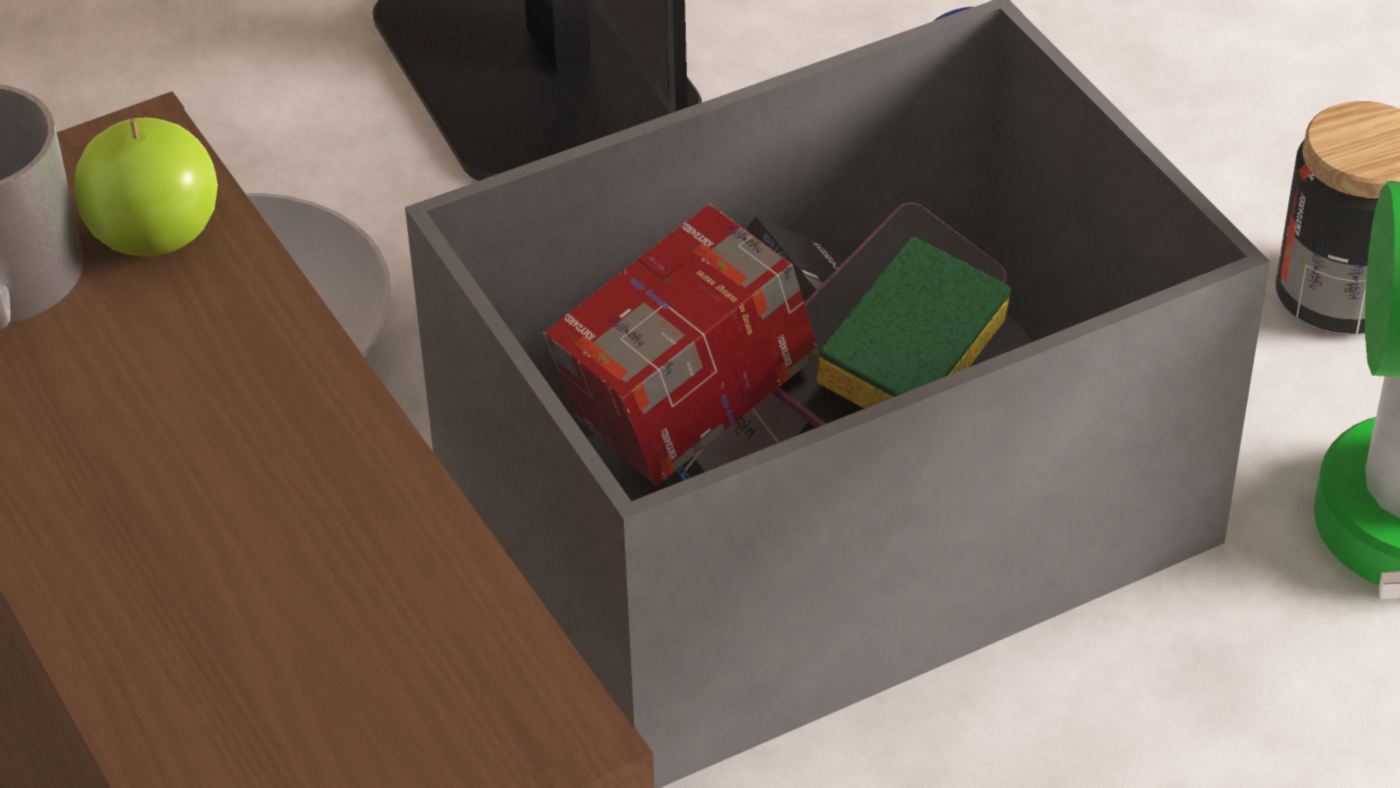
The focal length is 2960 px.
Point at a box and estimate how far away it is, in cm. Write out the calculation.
Pixel: (683, 343)
Edges: (626, 269), (743, 415)
Span in the image = sqrt((743 - 626)^2 + (415 - 269)^2) = 187 px
Physical span ≈ 9.9 cm
Depth = focal length * physical span / span in the image = 2960 * 9.9 / 187 = 156.7 cm
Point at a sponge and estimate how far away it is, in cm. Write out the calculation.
Pixel: (913, 326)
Edges: (864, 295), (959, 370)
Span in the image = sqrt((959 - 864)^2 + (370 - 295)^2) = 121 px
Physical span ≈ 6.7 cm
Depth = focal length * physical span / span in the image = 2960 * 6.7 / 121 = 163.9 cm
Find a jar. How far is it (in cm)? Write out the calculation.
Pixel: (1336, 213)
Edges: (1320, 329), (1358, 101)
Span in the image = sqrt((1358 - 1320)^2 + (329 - 101)^2) = 231 px
Physical span ≈ 14.2 cm
Depth = focal length * physical span / span in the image = 2960 * 14.2 / 231 = 182.0 cm
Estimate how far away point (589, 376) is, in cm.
152.1
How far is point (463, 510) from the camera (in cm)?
128.3
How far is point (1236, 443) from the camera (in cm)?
164.7
